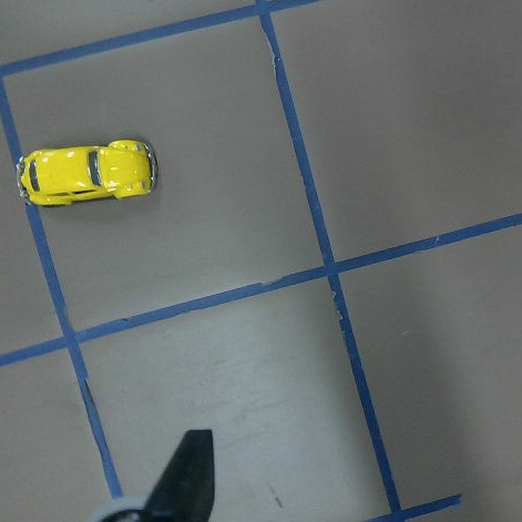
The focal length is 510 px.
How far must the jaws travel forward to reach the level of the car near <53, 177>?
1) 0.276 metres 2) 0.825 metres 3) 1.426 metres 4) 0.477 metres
1)
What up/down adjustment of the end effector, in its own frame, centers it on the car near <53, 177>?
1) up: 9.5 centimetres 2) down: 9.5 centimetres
1)
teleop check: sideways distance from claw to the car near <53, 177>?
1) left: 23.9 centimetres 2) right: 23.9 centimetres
1)
